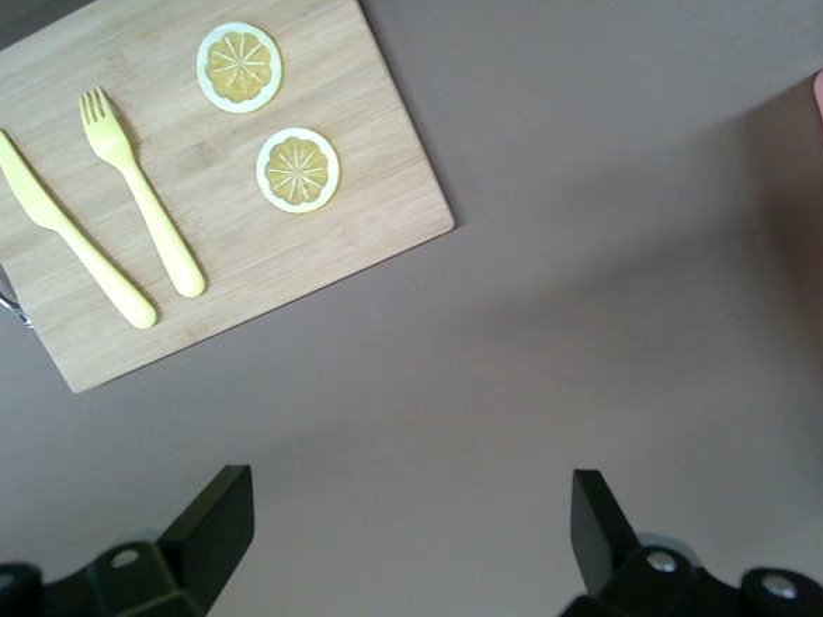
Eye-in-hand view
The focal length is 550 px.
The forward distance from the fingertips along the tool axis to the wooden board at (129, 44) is 23 centimeters.
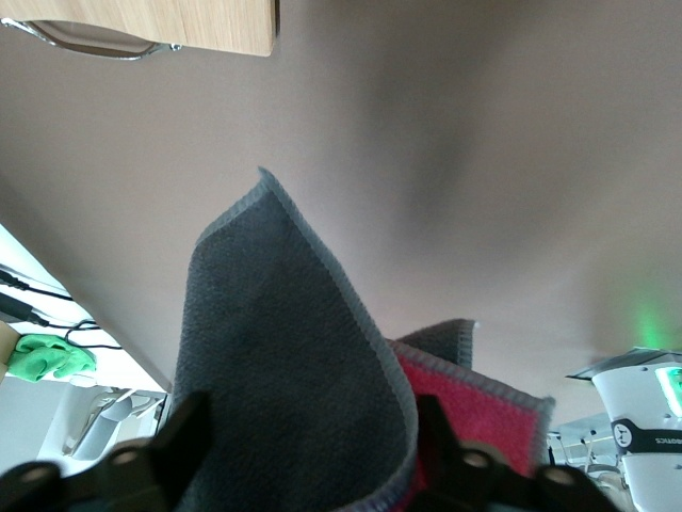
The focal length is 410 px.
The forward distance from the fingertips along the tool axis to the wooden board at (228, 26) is 11 centimeters.
